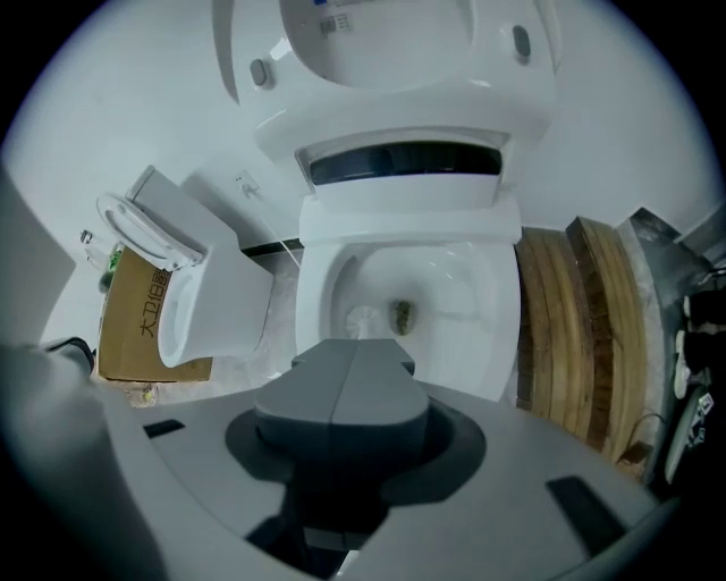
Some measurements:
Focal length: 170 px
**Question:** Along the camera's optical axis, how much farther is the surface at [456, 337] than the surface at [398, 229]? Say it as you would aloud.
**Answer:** Sixty-one millimetres.

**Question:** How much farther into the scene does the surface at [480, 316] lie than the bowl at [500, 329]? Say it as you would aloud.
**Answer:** Fifty millimetres.

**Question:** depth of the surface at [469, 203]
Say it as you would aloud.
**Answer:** Two hundred twenty-five millimetres.

